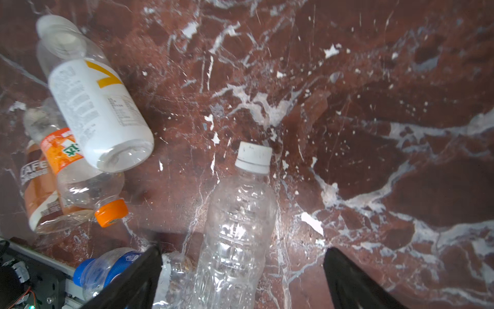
Query: Measuring x from the photo's centre, increasing to the right, is the label located at (x=60, y=148)'s horizontal error positive or negative?
Result: negative
Query: If you faced the camera, which of your ears, left or right, would be nearer to the white-labelled bottle located at (x=108, y=127)?
Result: right
Query: To get the label located at (x=60, y=148) out of the picture by the shortest sideways route, do I slide it right or left?
Result: left
